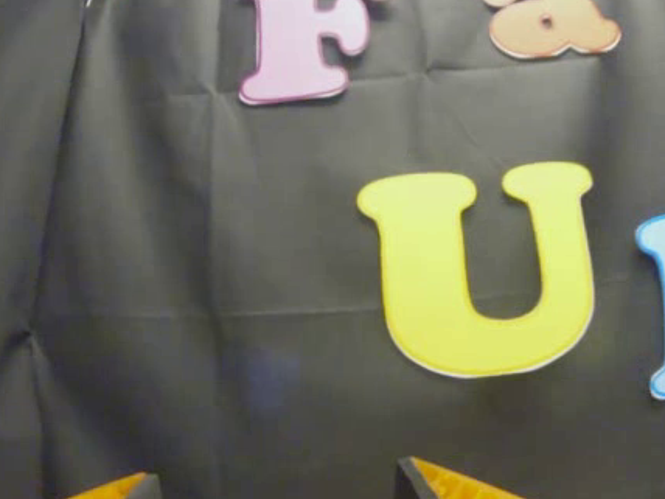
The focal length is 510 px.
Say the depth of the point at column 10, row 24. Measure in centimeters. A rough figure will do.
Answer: 69
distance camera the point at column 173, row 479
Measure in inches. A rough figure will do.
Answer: 24
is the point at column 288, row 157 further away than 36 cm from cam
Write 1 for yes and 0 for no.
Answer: 1
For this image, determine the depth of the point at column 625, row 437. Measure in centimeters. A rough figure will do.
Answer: 60
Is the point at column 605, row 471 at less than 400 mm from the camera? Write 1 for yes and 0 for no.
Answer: 0
